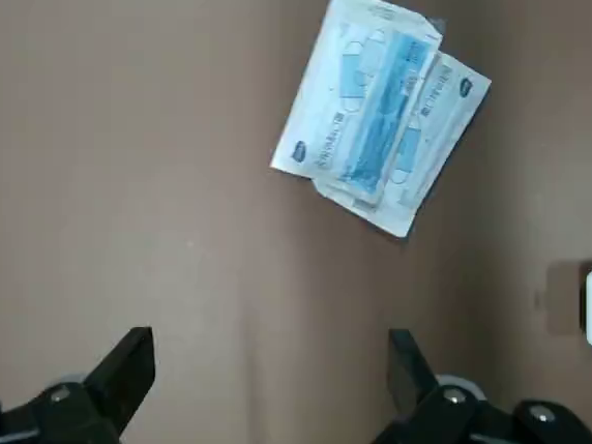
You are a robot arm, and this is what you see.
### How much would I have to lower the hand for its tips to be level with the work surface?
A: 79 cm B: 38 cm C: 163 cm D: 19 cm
B

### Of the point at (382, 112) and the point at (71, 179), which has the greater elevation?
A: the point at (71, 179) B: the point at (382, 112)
B

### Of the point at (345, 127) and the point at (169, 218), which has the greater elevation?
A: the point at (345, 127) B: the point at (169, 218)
A

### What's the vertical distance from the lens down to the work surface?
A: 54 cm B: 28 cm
A

